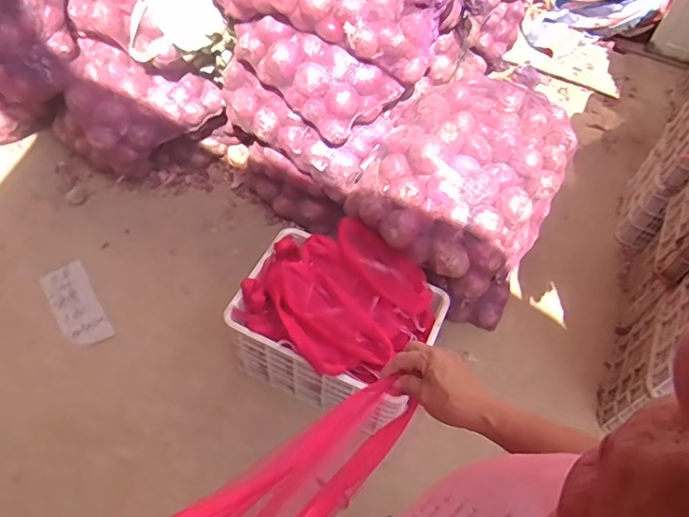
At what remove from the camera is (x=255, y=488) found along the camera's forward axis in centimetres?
53.3

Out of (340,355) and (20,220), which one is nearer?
(340,355)

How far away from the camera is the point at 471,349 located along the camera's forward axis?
5.413ft

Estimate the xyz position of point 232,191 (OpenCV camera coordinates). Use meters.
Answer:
(-0.398, -0.236, 1.937)

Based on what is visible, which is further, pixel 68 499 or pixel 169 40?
pixel 169 40

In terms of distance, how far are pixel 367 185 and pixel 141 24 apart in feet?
2.62

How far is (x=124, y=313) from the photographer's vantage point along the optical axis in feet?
5.51

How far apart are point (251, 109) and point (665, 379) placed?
50.61 inches

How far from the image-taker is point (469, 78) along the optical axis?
154.2cm

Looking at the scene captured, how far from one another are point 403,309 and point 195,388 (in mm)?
629

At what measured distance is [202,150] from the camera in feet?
6.38

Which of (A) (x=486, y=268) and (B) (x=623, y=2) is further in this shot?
(B) (x=623, y=2)

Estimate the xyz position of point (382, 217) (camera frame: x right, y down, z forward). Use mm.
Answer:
(102, -111, 1473)

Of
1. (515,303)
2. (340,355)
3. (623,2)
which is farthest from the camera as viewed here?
(623,2)

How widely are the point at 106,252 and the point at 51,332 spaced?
0.31m

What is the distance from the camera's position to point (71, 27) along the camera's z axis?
1724 millimetres

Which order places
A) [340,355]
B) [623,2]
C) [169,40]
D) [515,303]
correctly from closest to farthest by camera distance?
[340,355] → [169,40] → [515,303] → [623,2]

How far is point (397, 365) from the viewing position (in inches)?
24.19

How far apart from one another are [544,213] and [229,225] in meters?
1.05

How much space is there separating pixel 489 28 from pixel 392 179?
2.646ft

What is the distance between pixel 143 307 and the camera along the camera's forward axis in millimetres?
1689

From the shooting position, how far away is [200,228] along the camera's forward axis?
76.30 inches

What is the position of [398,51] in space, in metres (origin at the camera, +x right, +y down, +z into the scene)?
(0.135, -0.513, 1.361)
